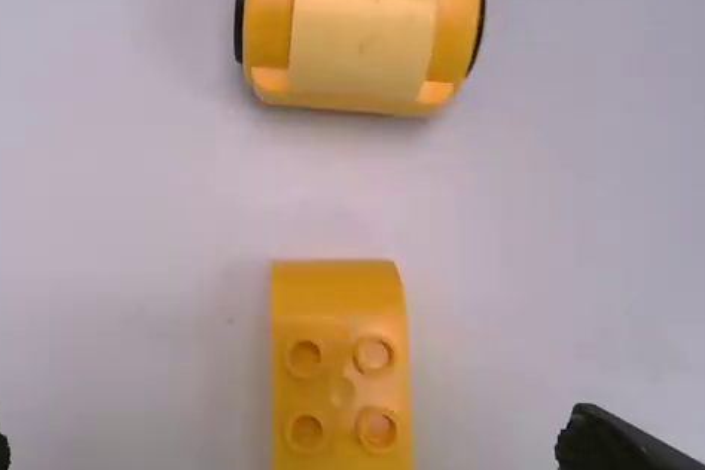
Input: L/R offset to the yellow block @ [338, 313] from the tips? Tell me briefly.
Output: Close to 14 millimetres right.
Input: How far from the camera would you say the yellow block @ [338, 313] is? Answer in a sentence.
Output: It's 132 millimetres away.
